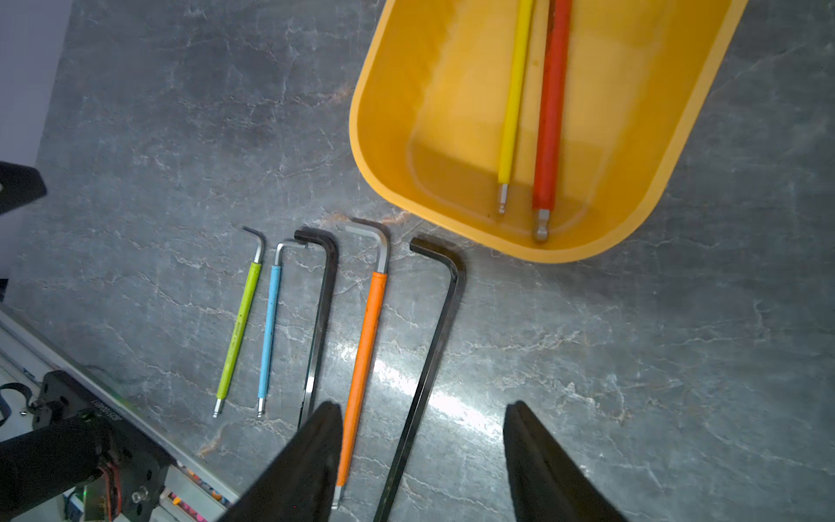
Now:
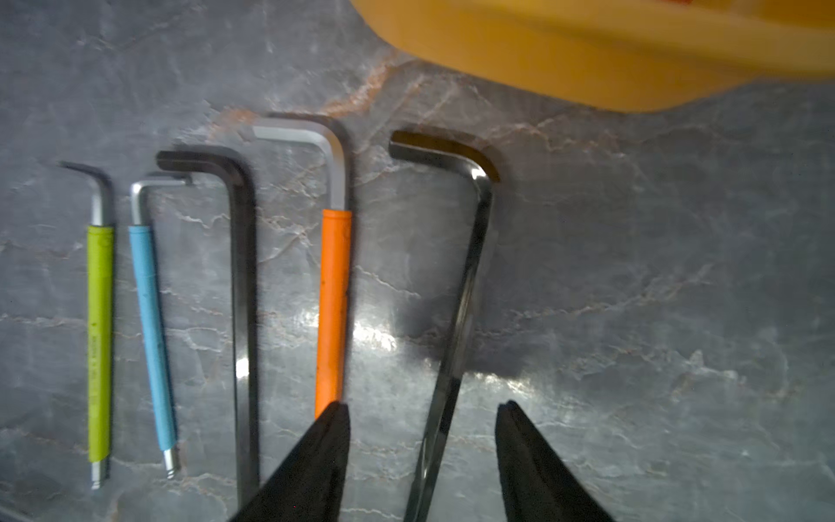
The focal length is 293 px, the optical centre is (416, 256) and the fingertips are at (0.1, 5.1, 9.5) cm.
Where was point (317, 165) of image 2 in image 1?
[373, 247]
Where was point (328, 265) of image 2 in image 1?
[371, 302]
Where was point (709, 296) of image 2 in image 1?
[577, 350]
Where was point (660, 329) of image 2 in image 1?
[550, 366]
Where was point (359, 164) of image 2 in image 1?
[394, 250]
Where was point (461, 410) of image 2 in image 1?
[433, 399]
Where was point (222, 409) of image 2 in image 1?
[297, 378]
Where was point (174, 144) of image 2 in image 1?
[302, 226]
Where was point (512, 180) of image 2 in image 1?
[472, 269]
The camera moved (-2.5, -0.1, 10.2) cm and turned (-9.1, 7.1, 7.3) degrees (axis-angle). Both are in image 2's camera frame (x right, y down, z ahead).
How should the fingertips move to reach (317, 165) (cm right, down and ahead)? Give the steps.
In image 1: (373, 247)
Lens distortion: small, but non-square pixels can throw off triangulation
Depth: about 12.4 cm
Right of the camera: about -4.2 cm
Down from the camera: about -3.6 cm
From the fingertips = (right, down, depth) - fingertips = (-4.2, -3.6, 12.4) - (0.1, 5.1, 9.5) = (-4.3, -8.7, 2.9) cm
Is that point where the fingertips would close? no
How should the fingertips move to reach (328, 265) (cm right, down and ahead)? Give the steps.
In image 1: (371, 302)
Lens distortion: small
Corrected for the turn = (371, 302) rotated by (9.1, -7.1, -7.3) degrees = (337, 263)
Disparity in x = 337 - 328 = 9 px, too small to triangulate
Depth: about 12.0 cm
Right of the camera = (x - centre x) * depth / focal length = (328 - 416) * 12.0 / 293 = -3.6 cm
Down from the camera = (y - centre y) * depth / focal length = (265 - 256) * 12.0 / 293 = 0.4 cm
From the fingertips = (right, down, depth) - fingertips = (-3.6, 0.4, 12.0) - (0.1, 5.1, 9.5) = (-3.7, -4.7, 2.5) cm
Is that point where the fingertips would close? no
